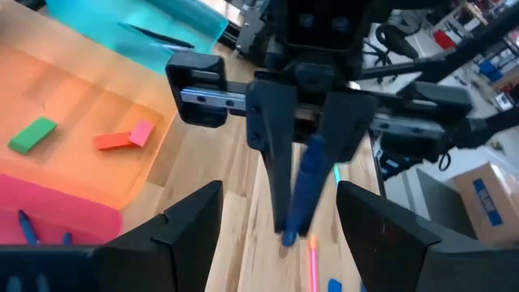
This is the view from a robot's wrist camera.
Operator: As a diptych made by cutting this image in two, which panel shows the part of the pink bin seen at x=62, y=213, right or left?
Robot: left
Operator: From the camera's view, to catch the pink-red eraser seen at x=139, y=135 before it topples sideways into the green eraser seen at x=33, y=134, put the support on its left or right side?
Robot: left
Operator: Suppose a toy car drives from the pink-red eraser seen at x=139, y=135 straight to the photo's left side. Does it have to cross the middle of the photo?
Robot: no
